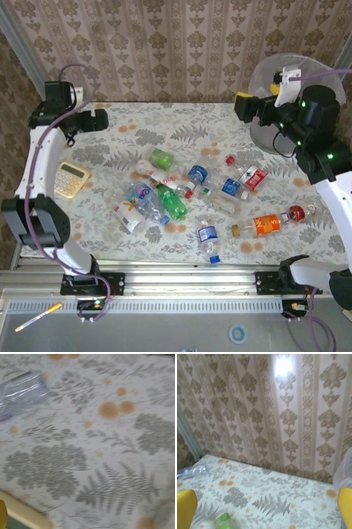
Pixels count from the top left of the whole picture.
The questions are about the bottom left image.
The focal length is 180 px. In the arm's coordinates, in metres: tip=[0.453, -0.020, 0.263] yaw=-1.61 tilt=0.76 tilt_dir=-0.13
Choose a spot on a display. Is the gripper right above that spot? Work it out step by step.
Display: at (19, 527)
Spot straight below the gripper: (83, 501)
Gap right in the image ≈ -0.105 m
Gap up in the image ≈ -0.040 m
Image right, in the arm's axes = (cos(yaw), sin(yaw)) = (cos(-1.61), sin(-1.61)) = (-0.039, -0.999)
Image up, in the arm's axes = (-sin(yaw), cos(yaw)) = (0.999, -0.039)
Move = gap right * image right + gap up * image up = -0.105 * (-0.039, -0.999) + (-0.040) * (0.999, -0.039) = (-0.036, 0.106) m
Goal = tip + move = (0.453, -0.020) + (-0.036, 0.106) = (0.417, 0.086) m
Distance to move = sqrt((-0.036)^2 + 0.106^2) = 0.112 m
Lined up (within 0.02 m)? 0.112 >= 0.02, so no
